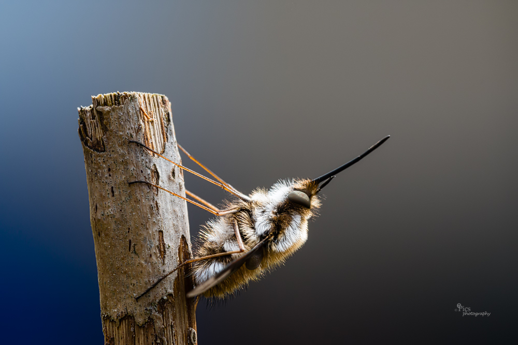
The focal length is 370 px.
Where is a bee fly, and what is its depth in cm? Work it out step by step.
Location: (249, 228)
Edge pixels: (137, 299), (388, 137)
Span in the image = √((388 − 137)² + (299 − 137)²) = 299 px
True span ≈ 2.2 cm
Depth = focal length × true span / span in the image = 370 × 2.2 / 299 = 2.7 cm
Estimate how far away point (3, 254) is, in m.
0.041
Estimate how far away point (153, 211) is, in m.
0.024
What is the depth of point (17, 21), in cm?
4.0
